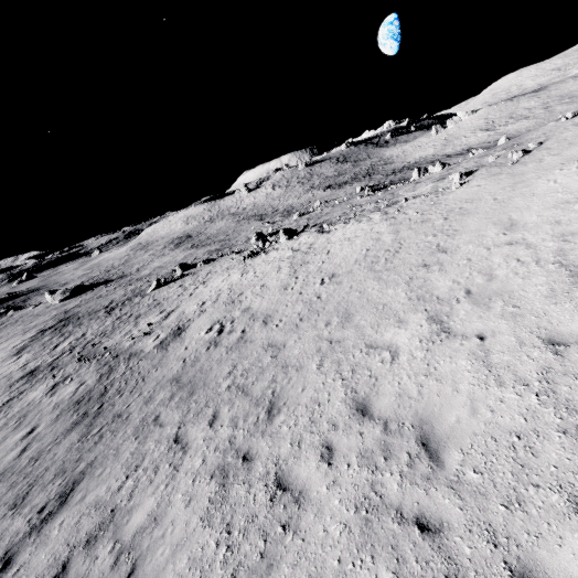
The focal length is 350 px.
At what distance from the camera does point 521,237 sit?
10238 millimetres

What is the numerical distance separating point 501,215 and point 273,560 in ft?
39.4

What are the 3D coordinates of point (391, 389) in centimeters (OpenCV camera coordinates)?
(224, 219, 788)

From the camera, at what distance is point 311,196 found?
77.7 m

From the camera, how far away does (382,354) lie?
9.13m

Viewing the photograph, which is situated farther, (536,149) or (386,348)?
(536,149)

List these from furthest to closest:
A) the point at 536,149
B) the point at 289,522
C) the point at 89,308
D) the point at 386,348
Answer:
the point at 89,308 → the point at 536,149 → the point at 386,348 → the point at 289,522

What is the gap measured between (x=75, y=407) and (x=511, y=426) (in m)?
16.0

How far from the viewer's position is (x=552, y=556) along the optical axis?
428cm

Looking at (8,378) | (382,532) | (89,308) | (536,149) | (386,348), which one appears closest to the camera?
(382,532)

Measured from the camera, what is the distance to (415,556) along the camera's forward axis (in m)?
4.97

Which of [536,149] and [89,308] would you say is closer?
[536,149]

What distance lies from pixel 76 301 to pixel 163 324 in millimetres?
43673

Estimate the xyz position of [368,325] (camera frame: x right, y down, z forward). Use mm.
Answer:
(2401, 1076, 10644)

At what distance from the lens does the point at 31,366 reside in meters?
27.7

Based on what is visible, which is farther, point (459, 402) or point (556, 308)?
point (556, 308)

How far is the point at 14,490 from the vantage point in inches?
440

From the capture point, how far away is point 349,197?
5413 cm

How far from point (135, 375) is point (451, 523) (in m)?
14.1

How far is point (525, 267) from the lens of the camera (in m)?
9.00

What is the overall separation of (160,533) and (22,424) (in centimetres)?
1271

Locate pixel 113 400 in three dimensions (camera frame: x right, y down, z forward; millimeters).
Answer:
(-6910, 4348, 14381)

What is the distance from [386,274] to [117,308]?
33.7 m
